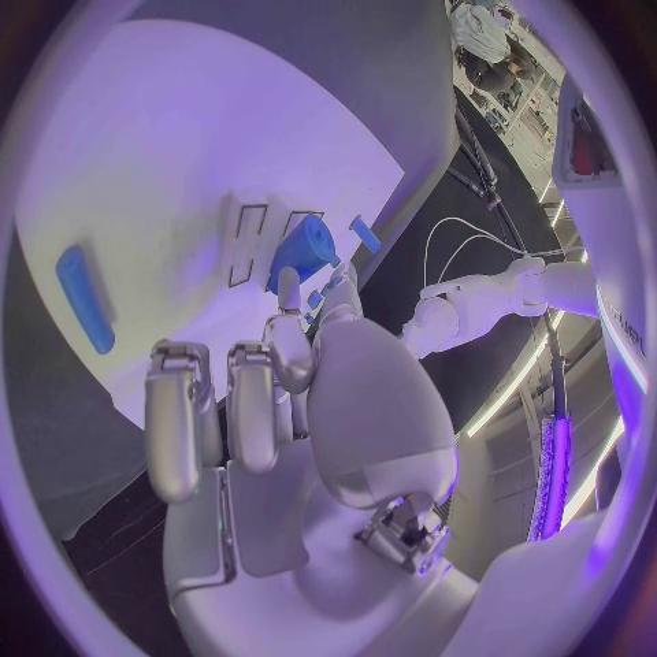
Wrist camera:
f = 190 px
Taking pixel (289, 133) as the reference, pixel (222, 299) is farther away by 60 millimetres.
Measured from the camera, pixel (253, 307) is 194 millimetres away.
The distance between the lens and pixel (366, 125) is 115 millimetres.
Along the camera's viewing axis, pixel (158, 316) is 96 millimetres out.
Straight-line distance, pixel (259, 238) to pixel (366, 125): 117 millimetres.
